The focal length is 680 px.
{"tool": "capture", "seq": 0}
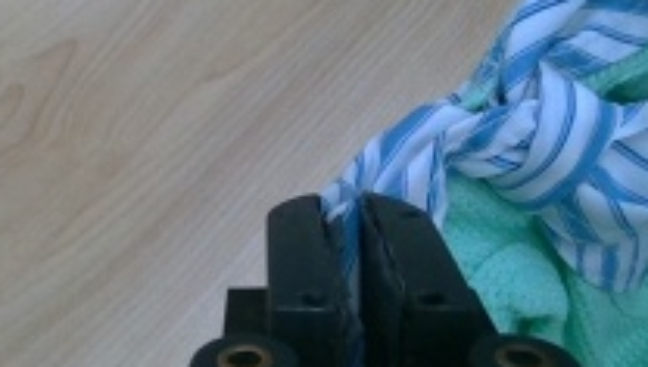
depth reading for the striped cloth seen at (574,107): 105 millimetres
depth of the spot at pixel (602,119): 108 millimetres
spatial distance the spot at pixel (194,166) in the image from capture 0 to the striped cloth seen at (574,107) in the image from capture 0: 141 millimetres
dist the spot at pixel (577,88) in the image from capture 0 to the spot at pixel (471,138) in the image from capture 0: 19 millimetres
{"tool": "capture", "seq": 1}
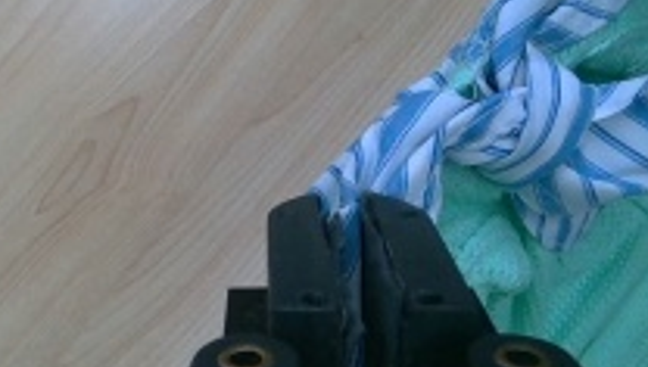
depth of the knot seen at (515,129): 109 millimetres
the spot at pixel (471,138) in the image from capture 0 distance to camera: 103 millimetres
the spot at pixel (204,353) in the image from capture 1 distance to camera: 71 millimetres
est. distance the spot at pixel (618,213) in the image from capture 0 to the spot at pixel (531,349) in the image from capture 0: 50 millimetres
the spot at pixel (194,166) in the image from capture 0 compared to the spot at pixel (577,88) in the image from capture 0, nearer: The spot at pixel (577,88) in the image from capture 0
